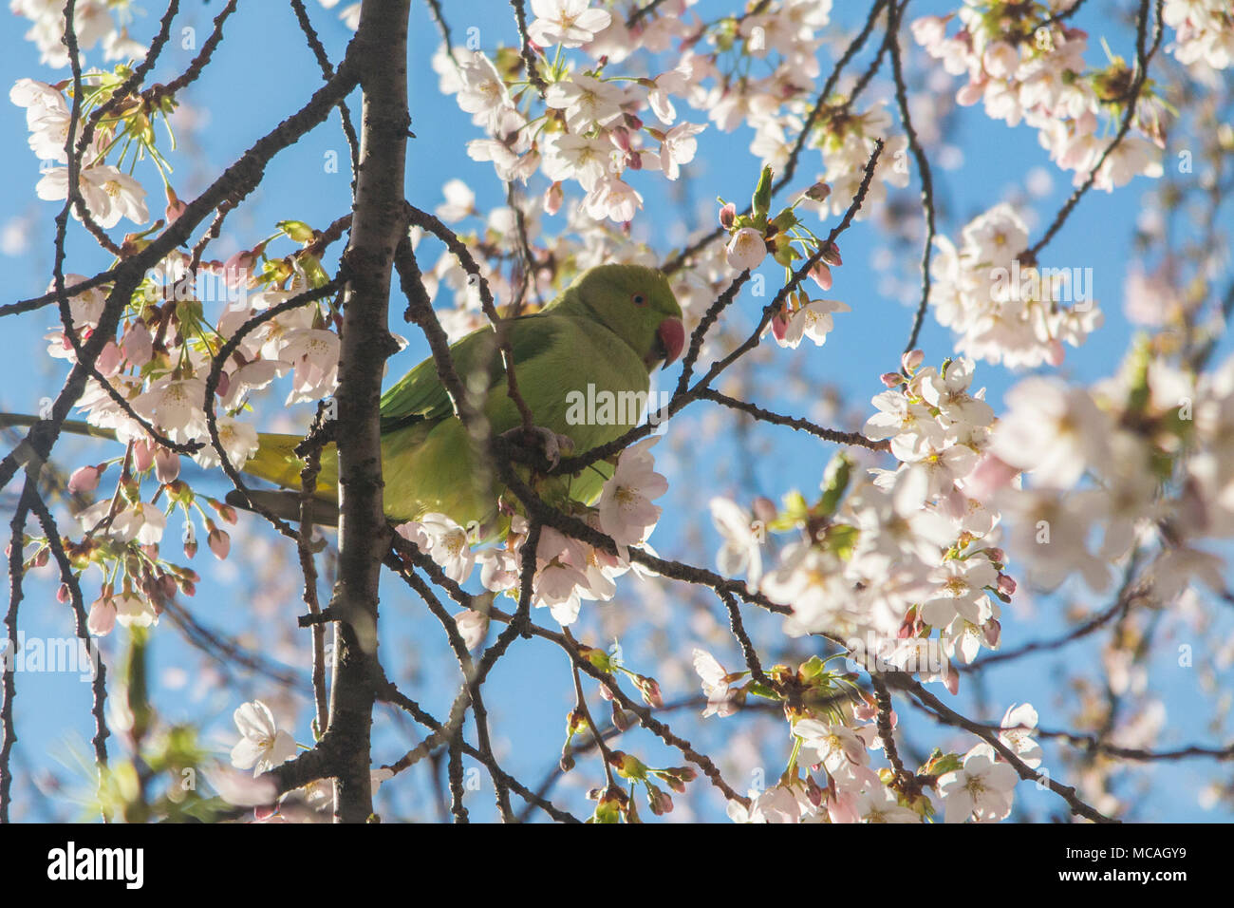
At what distance from the camera does the green parakeet located at <548, 383> appear (millimetres)? 509 mm
What is the direct line distance between pixel <1035, 84> and the green parakeet located at <548, 383> (millimetres)? 282 mm
Find the depth of pixel <1203, 5>. (Unit: millimetres) 593 mm
How far from the camera would you say pixel <1035, 84> is (millimetres)? 584 mm
what is distance of pixel <1040, 334> to the camera
(Unit: millimetres) 568 mm
Does pixel <557, 342> sit beyond the 700 mm mark from the camera? Write 1 for yes and 0 for no. 0
